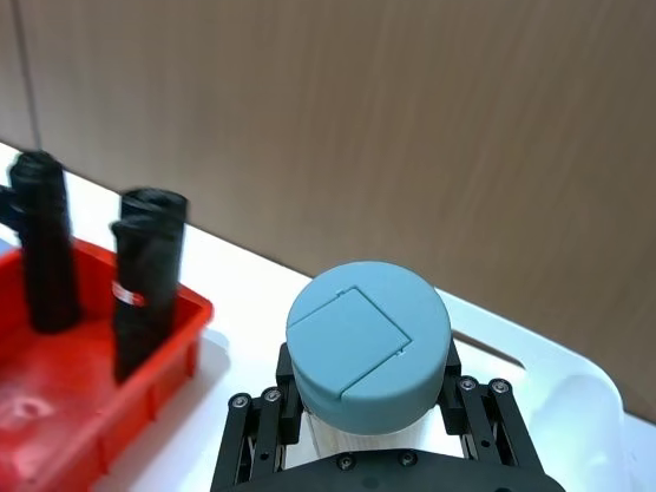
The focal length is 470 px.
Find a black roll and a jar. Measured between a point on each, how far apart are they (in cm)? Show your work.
Black roll: pixel (148, 231), depth ≈ 31.9 cm
Jar: pixel (367, 332), depth ≈ 13.1 cm
Gap in the image plane ≈ 14.8 cm
Depth gap = 31.9 − 13.1 = 18.8 cm
Total distance = √(gap in the image plane² + depth gap²) = √(14.8² + 18.8²) = 23.9 cm
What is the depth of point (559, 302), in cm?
45.3
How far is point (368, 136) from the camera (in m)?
0.449
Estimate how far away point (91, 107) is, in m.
0.562
